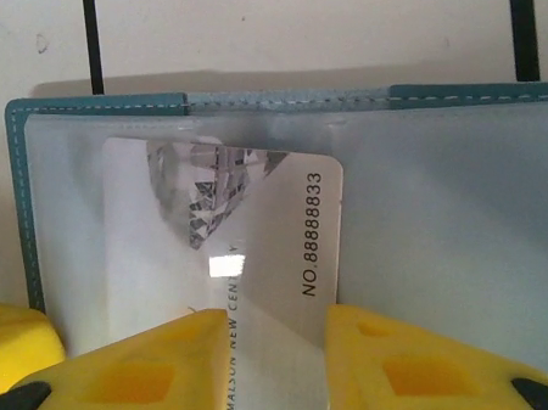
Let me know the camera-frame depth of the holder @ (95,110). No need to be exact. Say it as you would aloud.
Twelve centimetres
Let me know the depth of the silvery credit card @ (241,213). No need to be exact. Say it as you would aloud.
Ten centimetres
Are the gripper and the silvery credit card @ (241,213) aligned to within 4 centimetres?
Yes
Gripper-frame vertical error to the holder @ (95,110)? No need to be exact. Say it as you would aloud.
Up three centimetres
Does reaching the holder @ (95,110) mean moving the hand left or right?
Left
